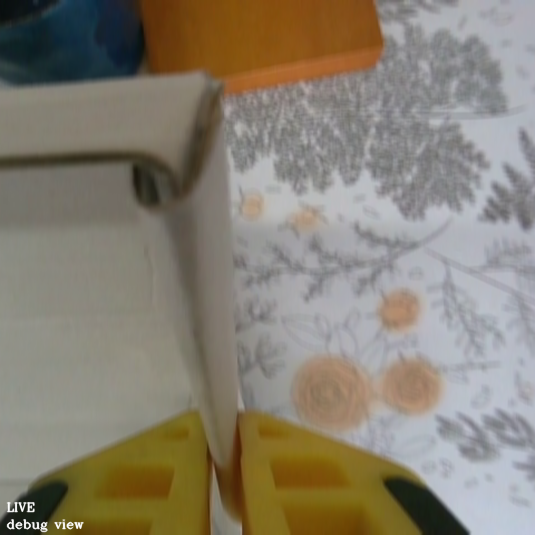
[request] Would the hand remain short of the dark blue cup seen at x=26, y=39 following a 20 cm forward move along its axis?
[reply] no
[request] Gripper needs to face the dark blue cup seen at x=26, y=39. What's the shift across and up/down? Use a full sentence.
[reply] The gripper is lined up with the dark blue cup seen at x=26, y=39 once it moves 7.4 cm left and 8.1 cm up.
